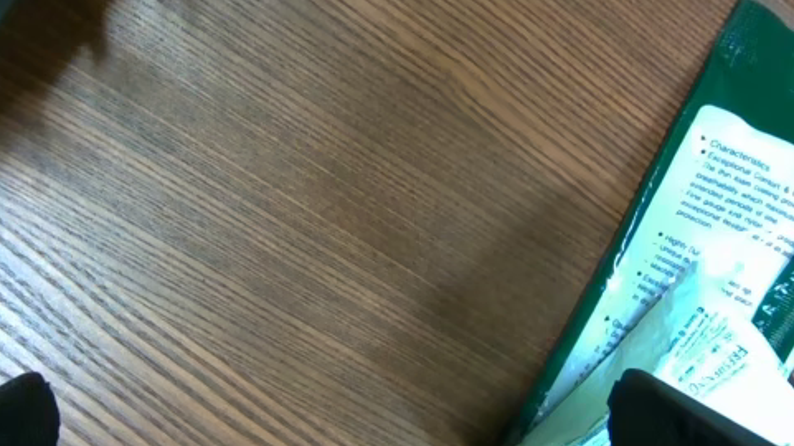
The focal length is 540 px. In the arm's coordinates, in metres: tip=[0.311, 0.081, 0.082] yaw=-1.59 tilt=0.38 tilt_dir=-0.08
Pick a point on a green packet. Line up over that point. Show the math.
Green packet: at (755, 177)
Spot straight below the gripper: (327, 289)
Gap right in the image ≈ 0.141 m
Gap up in the image ≈ 0.041 m
Image right, in the arm's axes = (cos(yaw), sin(yaw)) = (cos(-1.59), sin(-1.59)) = (-0.019, -1.000)
Image up, in the arm's axes = (-sin(yaw), cos(yaw)) = (1.000, -0.019)
Move = gap right × image right + gap up × image up = 0.141 × (-0.019, -1.000) + 0.041 × (1.000, -0.019) = (0.038, -0.142) m
New position = tip + move = (0.311, 0.081) + (0.038, -0.142) = (0.349, -0.061) m
Length of the move = √(0.038² + (-0.142)²) = 0.147 m
Lined up before the move (within 0.02 m)? 0.147 ≥ 0.02, so no
